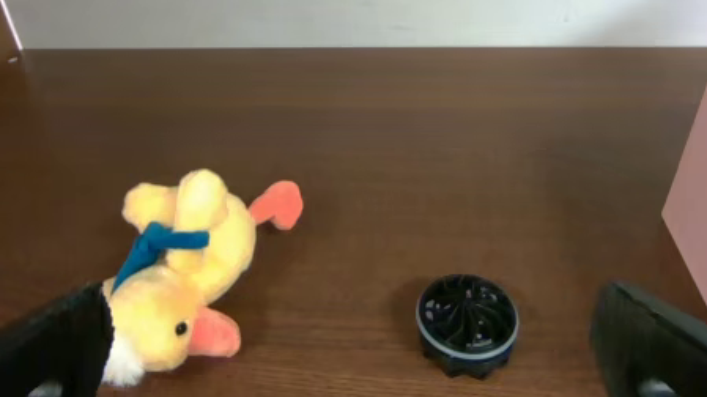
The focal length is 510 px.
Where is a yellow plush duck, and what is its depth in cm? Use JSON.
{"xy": [192, 221], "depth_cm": 27.6}
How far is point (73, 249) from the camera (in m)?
0.36
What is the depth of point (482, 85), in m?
0.53
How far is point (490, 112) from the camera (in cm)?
48.1
